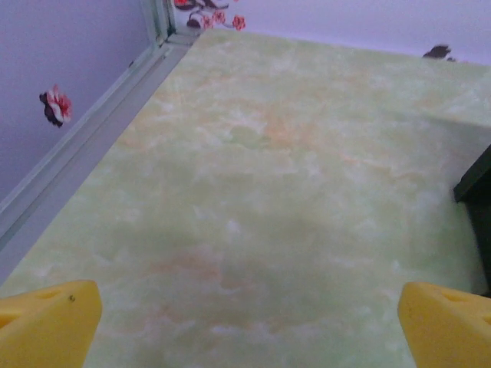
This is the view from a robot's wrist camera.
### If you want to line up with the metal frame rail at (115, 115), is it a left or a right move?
Left

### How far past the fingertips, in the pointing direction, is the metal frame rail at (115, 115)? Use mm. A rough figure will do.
250 millimeters

